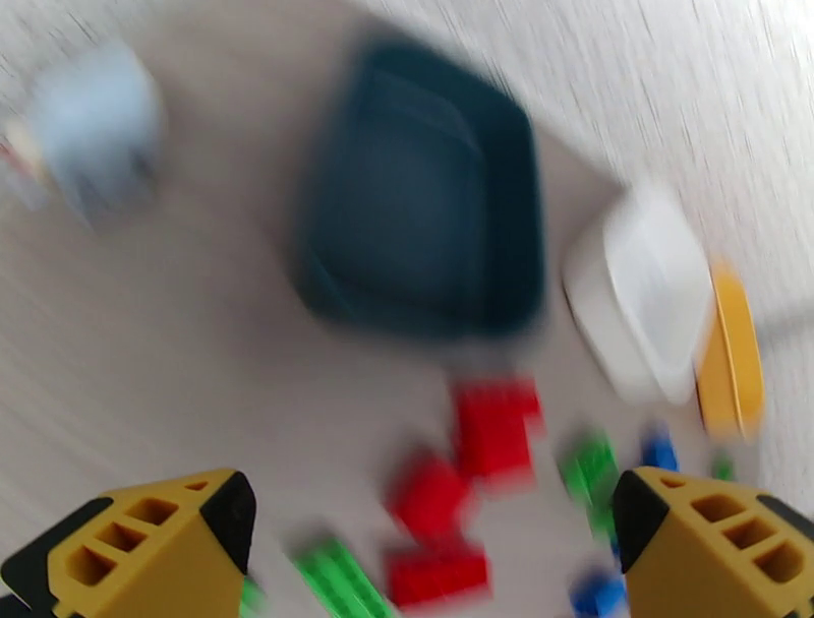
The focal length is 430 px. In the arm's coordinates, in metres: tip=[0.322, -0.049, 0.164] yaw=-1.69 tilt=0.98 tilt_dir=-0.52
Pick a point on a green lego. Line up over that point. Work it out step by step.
Green lego: pixel (589, 473)
Where the gripper would land: (277, 478)
Error right in the picture ≈ 0.242 m
Error up in the picture ≈ -0.002 m
Picture right, in the arm's axes = (cos(yaw), sin(yaw)) = (cos(-1.69), sin(-1.69)) = (-0.119, -0.993)
Picture up, in the arm's axes = (-sin(yaw), cos(yaw)) = (0.993, -0.119)
Move = error right · picture right + error up · picture up = 0.242 · (-0.119, -0.993) + (-0.002) · (0.993, -0.119) = (-0.031, -0.240) m
New position = tip + move = (0.322, -0.049) + (-0.031, -0.240) = (0.291, -0.289) m
Length of the move = √((-0.031)² + (-0.240)²) = 0.242 m
Lined up before moving (within 0.02 m)? 0.242 ≥ 0.02, so no
